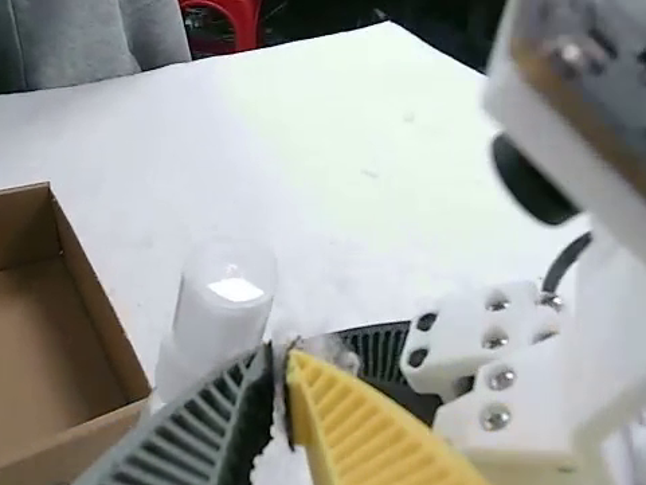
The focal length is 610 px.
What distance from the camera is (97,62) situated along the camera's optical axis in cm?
51.0

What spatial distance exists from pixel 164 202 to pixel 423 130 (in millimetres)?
217

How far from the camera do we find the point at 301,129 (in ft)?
1.537

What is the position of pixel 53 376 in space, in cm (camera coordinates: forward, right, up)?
(29.5, -13.0, -6.5)

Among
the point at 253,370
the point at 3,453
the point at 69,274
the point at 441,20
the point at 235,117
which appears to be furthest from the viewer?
the point at 441,20

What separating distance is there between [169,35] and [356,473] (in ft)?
1.754

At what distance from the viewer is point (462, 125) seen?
50.0cm

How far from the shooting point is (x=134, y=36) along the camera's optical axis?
1.763 feet

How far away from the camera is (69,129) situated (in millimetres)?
437

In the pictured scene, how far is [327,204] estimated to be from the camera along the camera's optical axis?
0.404 meters

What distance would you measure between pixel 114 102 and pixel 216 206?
0.480ft

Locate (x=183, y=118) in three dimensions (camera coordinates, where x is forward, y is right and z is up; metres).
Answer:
(0.462, -0.107, 0.094)

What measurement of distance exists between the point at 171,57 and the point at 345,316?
1.139 feet

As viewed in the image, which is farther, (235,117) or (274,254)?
(235,117)

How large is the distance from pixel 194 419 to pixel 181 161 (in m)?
0.344

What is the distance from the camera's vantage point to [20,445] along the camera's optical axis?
26.6cm

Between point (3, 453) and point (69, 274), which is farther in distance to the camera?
point (69, 274)

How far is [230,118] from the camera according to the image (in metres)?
0.469

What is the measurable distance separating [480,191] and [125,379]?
0.272m

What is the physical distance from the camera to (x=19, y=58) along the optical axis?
48.2cm

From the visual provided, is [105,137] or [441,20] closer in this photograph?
[105,137]

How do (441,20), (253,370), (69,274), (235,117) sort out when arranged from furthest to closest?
(441,20)
(235,117)
(69,274)
(253,370)

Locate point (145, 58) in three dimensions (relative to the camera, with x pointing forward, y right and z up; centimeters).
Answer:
(55.4, -16.2, 16.8)
